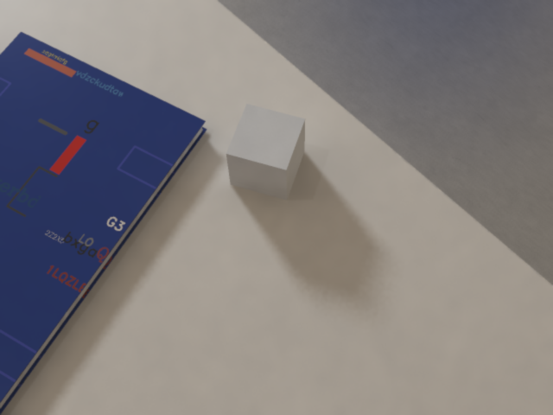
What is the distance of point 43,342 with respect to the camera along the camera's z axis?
401 mm

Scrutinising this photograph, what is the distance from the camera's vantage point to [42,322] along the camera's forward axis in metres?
0.405

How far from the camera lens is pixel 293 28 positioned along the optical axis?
159.8 cm

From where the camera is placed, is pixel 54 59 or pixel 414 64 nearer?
pixel 54 59

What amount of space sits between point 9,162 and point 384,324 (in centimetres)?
22.0

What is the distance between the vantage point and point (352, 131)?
0.466m

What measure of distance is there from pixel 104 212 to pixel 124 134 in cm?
4.9

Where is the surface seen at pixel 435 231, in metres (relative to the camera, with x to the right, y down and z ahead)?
(0.084, 0.013, 0.436)

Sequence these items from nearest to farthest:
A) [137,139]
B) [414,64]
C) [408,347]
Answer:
[408,347] < [137,139] < [414,64]

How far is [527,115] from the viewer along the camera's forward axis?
149.4cm

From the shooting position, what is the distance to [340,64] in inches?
61.25

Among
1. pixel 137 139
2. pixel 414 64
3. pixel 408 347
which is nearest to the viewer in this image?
pixel 408 347

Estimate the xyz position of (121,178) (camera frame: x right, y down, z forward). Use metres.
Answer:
(-0.084, -0.016, 0.442)

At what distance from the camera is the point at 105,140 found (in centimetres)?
45.4

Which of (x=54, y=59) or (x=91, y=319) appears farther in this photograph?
(x=54, y=59)

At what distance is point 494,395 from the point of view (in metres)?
0.395

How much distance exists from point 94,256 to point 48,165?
0.205 feet

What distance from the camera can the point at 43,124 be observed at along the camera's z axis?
1.507 ft

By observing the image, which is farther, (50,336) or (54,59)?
(54,59)

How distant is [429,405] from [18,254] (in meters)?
0.221

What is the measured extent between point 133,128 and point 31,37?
0.305 ft

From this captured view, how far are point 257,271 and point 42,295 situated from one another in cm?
11.0

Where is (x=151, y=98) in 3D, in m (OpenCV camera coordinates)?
(-0.071, -0.062, 0.467)
